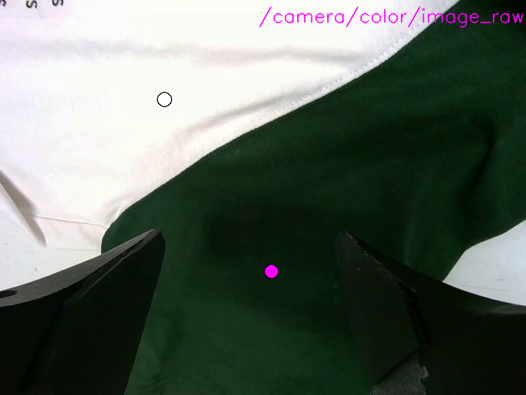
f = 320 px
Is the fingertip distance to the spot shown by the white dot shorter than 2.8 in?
Nope
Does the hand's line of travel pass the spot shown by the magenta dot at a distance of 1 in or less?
Nope
